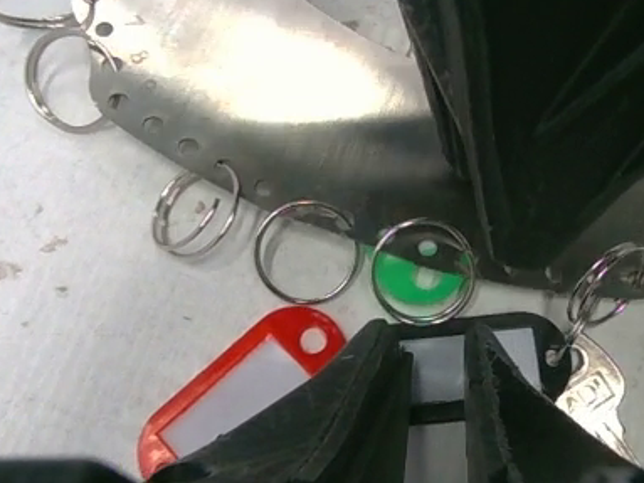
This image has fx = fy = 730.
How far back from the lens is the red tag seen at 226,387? approx. 161 mm
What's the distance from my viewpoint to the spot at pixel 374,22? approx. 186 mm
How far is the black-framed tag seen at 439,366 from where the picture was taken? approx. 157 mm
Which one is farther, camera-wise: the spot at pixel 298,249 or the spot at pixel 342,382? the spot at pixel 298,249
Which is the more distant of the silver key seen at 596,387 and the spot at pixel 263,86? the spot at pixel 263,86
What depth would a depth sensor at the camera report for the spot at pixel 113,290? approx. 170 mm
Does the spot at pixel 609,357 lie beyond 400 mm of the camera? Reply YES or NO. NO
